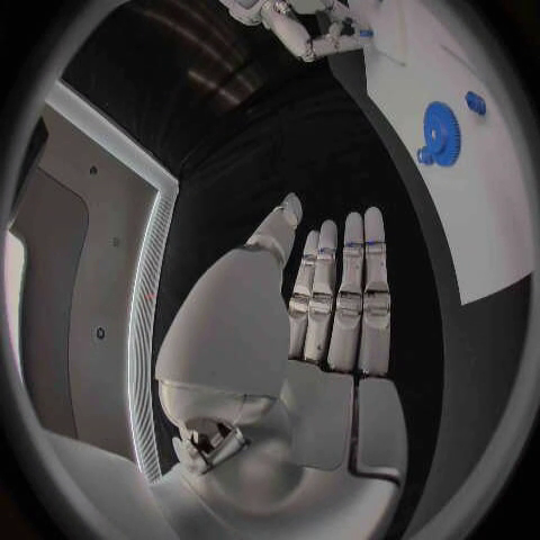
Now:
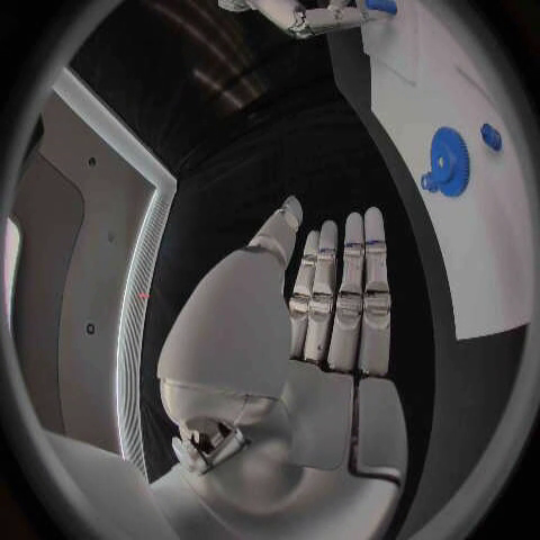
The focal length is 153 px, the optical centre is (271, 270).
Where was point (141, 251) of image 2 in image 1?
[146, 253]
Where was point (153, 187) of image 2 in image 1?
[155, 189]
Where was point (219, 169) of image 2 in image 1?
[220, 166]
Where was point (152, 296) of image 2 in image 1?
[160, 296]
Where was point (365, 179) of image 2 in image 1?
[364, 165]
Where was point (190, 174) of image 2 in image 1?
[191, 174]
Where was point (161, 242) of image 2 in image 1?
[166, 243]
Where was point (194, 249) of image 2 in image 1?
[199, 246]
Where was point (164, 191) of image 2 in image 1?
[167, 193]
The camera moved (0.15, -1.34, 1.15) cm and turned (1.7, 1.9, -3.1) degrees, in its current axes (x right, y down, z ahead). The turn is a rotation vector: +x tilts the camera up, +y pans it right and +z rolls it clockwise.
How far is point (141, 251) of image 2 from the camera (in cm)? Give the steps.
Same point in image 1: (146, 253)
Lens distortion: too large to triangulate
Depth by eye: about 103.8 cm
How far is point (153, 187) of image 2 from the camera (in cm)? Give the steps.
Same point in image 1: (155, 189)
Lens distortion: too large to triangulate
Depth by eye: about 114.3 cm
